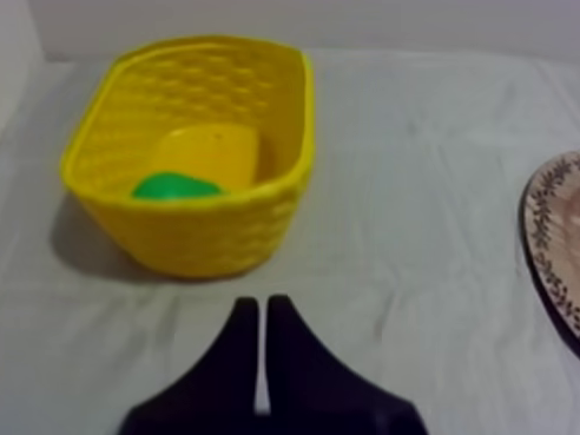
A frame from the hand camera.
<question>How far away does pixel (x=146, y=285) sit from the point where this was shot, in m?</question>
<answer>0.379 metres</answer>
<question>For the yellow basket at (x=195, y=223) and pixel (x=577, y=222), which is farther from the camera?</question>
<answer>pixel (x=577, y=222)</answer>
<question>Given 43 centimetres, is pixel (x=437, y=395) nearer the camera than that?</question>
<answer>yes</answer>
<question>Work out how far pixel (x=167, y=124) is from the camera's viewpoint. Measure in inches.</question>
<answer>19.4 inches</answer>
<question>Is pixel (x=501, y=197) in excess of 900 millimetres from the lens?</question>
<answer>no</answer>
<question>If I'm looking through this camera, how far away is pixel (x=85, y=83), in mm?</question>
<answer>589 millimetres</answer>
